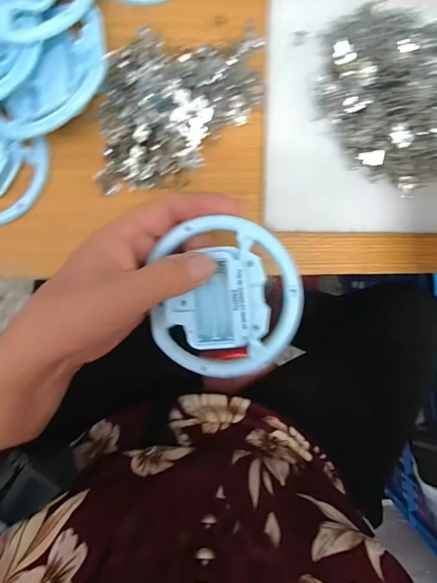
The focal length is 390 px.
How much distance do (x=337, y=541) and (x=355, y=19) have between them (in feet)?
1.248

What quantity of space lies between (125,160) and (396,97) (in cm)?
20.7

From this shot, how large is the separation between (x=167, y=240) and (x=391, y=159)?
0.623 feet

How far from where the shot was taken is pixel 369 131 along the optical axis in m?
0.303

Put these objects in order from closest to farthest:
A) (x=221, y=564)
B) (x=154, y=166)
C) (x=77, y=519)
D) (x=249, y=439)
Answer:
(x=221, y=564), (x=77, y=519), (x=154, y=166), (x=249, y=439)

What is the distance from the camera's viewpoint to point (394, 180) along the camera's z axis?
31.9 cm

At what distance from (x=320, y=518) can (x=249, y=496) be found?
0.058m

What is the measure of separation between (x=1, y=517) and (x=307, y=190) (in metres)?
0.343

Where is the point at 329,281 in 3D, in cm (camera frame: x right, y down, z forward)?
(31.1, -2.7, 110.3)

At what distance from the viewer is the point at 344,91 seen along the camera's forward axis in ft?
0.988

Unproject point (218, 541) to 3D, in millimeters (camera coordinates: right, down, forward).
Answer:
(0, 157, 248)

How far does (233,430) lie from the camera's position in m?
0.385

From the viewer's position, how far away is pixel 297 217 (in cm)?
32.2

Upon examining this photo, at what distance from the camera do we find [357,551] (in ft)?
0.865

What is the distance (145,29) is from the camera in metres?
0.307

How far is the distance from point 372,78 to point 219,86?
0.113 metres

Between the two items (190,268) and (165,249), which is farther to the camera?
(165,249)

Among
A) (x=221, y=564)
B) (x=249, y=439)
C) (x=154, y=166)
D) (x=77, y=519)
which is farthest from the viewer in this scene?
(x=249, y=439)

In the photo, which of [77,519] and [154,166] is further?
[154,166]

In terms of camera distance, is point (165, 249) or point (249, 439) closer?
point (165, 249)

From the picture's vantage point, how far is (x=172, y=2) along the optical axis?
309 millimetres

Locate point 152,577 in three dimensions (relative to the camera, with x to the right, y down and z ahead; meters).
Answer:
(-0.036, 0.156, 0.217)

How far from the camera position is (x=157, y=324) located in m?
0.267
